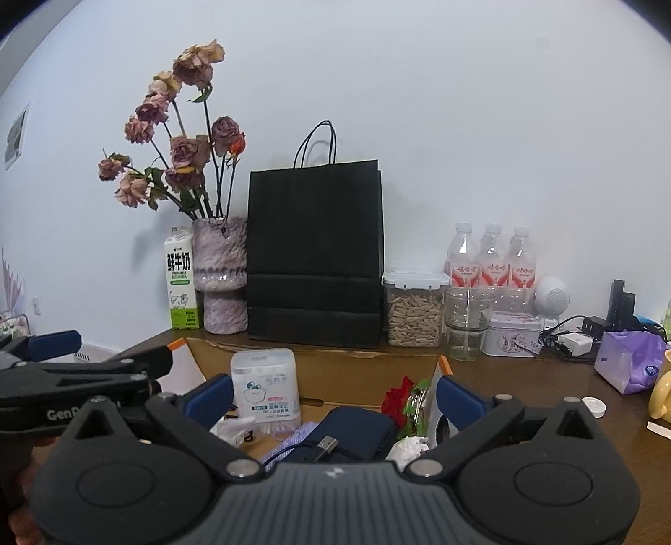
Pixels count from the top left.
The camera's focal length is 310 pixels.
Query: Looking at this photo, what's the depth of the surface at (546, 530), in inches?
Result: ~1.2 in
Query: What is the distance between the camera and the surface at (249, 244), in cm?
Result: ~58.0 cm
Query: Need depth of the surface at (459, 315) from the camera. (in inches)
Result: ~20.3 in
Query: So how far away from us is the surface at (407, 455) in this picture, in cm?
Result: ~24.0 cm
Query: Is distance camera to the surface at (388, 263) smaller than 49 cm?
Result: no
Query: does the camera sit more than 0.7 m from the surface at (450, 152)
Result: no
